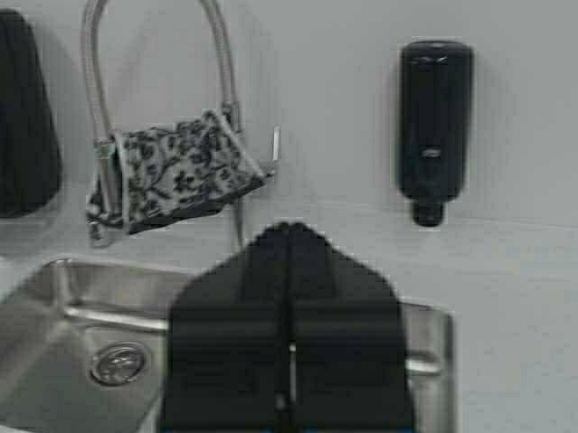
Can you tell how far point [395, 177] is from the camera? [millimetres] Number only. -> 859
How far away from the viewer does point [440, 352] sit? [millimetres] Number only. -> 890
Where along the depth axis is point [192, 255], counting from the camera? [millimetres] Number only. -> 1040
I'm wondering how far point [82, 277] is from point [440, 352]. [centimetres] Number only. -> 62.8
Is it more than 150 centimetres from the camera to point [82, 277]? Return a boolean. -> false
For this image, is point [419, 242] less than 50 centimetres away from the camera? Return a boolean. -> false
